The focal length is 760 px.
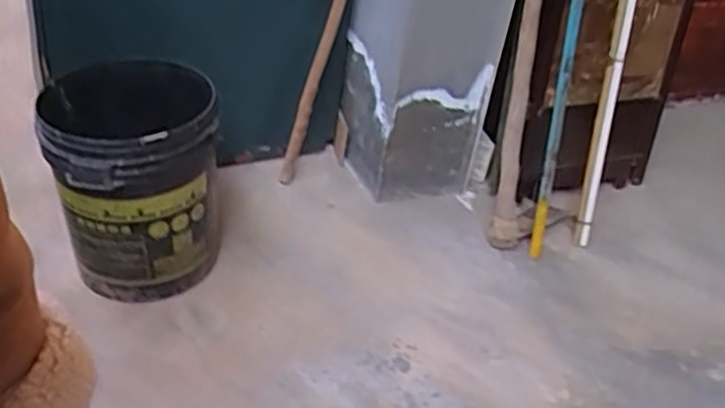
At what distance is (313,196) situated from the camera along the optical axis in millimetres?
1704

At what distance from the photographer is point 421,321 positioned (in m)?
1.526

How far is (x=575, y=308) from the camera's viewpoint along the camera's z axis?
1.576 metres

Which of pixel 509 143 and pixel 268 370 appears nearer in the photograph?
pixel 268 370

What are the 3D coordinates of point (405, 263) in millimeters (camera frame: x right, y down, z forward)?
(91, 125, 1616)

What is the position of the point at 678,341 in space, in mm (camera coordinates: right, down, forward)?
(641, 280, 1552)

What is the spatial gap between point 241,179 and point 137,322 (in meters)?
0.429

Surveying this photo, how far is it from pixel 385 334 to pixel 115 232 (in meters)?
0.539

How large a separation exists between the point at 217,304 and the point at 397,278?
37.2 centimetres

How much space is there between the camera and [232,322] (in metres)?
1.478

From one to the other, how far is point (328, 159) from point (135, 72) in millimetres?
545

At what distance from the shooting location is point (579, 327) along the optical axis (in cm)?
154.1

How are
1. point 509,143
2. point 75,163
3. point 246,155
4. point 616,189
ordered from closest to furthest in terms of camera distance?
point 75,163 → point 509,143 → point 246,155 → point 616,189

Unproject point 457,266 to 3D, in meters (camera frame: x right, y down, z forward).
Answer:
(0.202, 0.131, 1.614)

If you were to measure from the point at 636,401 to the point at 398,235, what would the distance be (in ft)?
1.895

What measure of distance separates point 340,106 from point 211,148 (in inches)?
17.40

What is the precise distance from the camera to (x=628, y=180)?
193.7cm

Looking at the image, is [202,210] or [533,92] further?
[533,92]

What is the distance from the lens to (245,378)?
1.383 meters

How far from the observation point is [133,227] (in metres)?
1.382

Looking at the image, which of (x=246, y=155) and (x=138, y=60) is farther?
(x=246, y=155)

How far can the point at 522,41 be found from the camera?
4.323 feet

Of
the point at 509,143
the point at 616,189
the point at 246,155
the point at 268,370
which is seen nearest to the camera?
the point at 268,370
